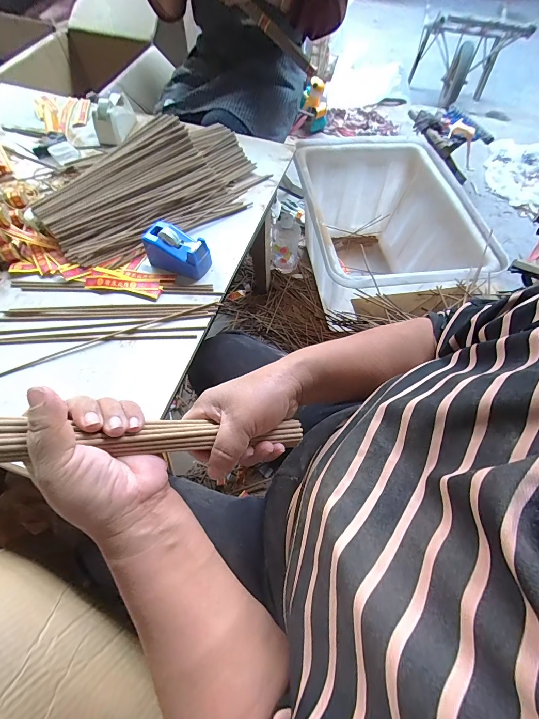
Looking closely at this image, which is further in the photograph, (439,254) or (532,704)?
(439,254)

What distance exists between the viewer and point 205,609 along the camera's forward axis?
205 millimetres

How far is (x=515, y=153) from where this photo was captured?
144.9 cm

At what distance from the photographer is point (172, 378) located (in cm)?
43.7

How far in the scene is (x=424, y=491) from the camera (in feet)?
0.590

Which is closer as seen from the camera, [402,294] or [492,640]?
[492,640]

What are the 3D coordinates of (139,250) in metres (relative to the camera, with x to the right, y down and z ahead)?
(-0.220, -0.185, 0.524)

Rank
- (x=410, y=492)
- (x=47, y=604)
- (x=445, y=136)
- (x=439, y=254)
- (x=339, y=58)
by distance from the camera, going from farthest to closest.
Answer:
1. (x=339, y=58)
2. (x=445, y=136)
3. (x=439, y=254)
4. (x=47, y=604)
5. (x=410, y=492)

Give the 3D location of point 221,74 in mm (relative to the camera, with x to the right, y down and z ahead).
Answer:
(-141, -841, 910)

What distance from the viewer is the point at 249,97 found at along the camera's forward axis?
2.599 ft

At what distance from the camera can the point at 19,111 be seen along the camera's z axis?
0.733 m

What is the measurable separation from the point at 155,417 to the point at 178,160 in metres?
0.500

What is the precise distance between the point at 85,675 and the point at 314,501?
363 millimetres

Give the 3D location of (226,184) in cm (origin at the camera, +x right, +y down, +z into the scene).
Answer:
(-8.5, -34.7, 61.2)

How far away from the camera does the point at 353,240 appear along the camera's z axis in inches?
44.56

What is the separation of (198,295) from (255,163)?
361 mm

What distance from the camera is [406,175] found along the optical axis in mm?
935

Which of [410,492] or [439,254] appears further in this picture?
[439,254]

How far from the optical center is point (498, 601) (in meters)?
0.123

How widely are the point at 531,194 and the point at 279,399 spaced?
5.598 feet

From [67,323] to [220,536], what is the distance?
368 mm

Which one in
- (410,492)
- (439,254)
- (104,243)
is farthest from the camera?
(439,254)

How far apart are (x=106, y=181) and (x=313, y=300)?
65.9 centimetres
